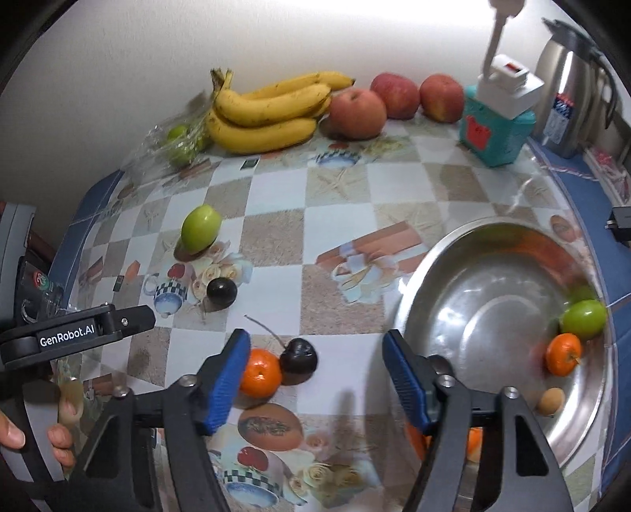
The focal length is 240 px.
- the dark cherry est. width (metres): 0.027
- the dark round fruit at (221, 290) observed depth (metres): 0.194
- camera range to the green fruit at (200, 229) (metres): 0.218
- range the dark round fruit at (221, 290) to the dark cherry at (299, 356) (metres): 0.087
